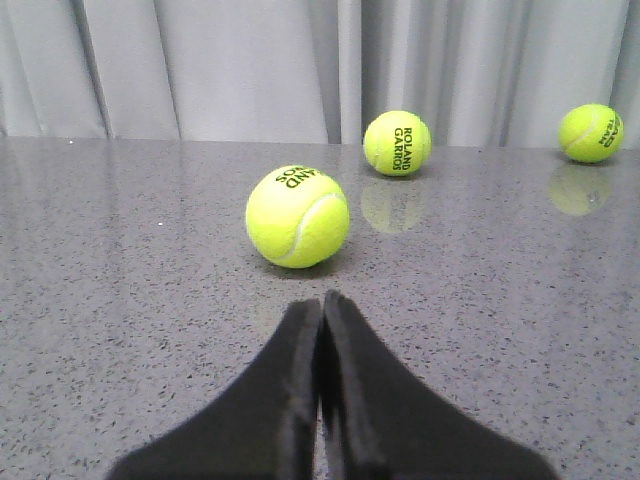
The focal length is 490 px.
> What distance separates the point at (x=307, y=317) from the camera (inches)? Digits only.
4.2
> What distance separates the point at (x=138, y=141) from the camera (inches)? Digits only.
26.2
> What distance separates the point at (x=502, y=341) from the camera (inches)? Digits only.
10.2
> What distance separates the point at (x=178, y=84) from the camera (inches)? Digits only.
25.5
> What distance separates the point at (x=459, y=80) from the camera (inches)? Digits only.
24.7
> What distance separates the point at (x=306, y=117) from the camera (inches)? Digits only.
25.5
